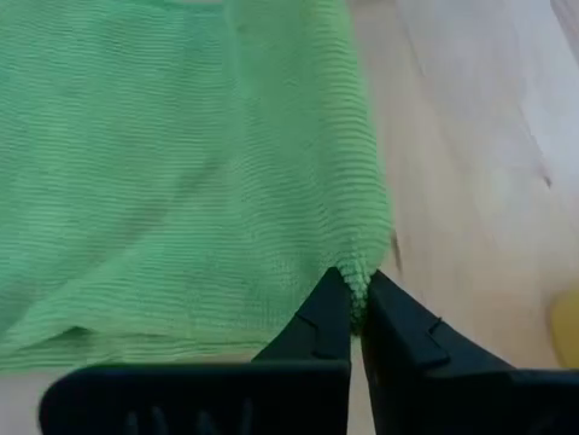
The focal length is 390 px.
(1) depth check: the green towel located at (x=139, y=170) vs pixel (x=574, y=27), which is farther
Options: pixel (x=574, y=27) | the green towel located at (x=139, y=170)
Solution: pixel (x=574, y=27)
(2) Depth estimate for pixel (x=270, y=238), please.
Options: 14.0 cm | 9.3 cm | 6.2 cm
Solution: 14.0 cm
(3) Is pixel (x=77, y=271) more than 20 cm from where the picture was taken?
Options: Yes | No
Solution: No
(4) Is pixel (x=499, y=341) nearer than 11 cm to the camera or not?
Options: Yes | No
Solution: No
(5) Along the viewing direction, how far away is pixel (x=233, y=325)?
Options: 25.9 cm | 13.5 cm
Solution: 13.5 cm
